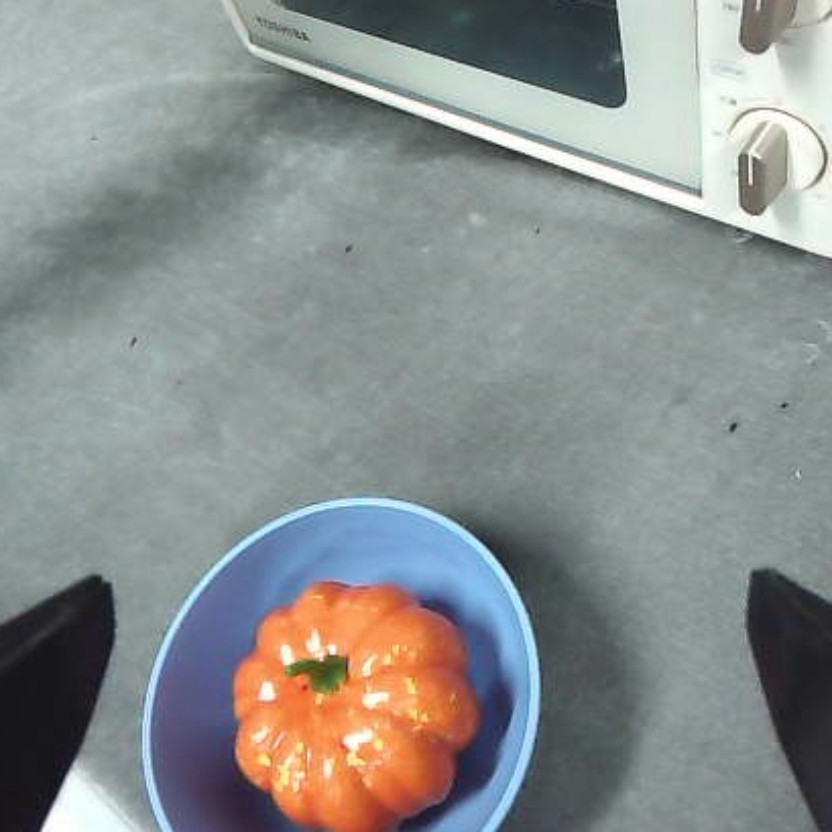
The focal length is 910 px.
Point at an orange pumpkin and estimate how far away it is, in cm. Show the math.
Pixel: (354, 698)
Edge pixels: (249, 656), (455, 759)
Size in the image = sqrt((455 - 249)**2 + (759 - 656)**2) = 230 px
Actual size ~ 7.7 cm
Distance from the camera = focal length * actual size / size in the image = 910 * 7.7 / 230 = 30.5 cm
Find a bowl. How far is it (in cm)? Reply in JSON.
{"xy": [222, 826], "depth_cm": 30.5}
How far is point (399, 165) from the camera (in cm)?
49.7
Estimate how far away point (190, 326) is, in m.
0.476
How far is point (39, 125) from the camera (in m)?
0.605
